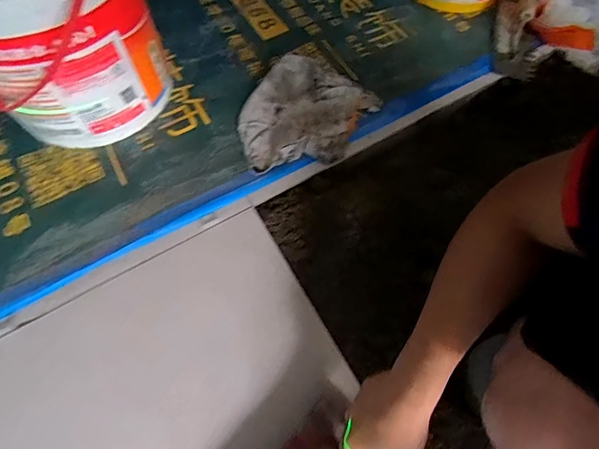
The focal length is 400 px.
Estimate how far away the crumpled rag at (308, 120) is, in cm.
76.5
